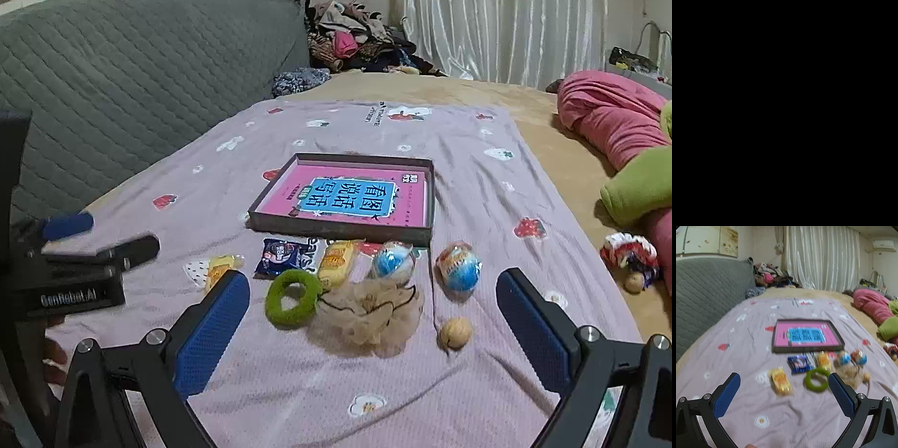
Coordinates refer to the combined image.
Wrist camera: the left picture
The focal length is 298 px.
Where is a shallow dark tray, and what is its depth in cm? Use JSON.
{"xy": [341, 230], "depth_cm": 44.8}
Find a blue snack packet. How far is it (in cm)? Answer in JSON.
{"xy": [281, 256], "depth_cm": 38.4}
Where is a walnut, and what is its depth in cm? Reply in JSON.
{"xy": [456, 332], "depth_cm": 27.5}
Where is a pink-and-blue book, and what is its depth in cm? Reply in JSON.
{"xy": [349, 198], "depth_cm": 54.7}
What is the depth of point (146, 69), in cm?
66.4
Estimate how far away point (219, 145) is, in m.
0.756
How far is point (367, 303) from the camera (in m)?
0.299
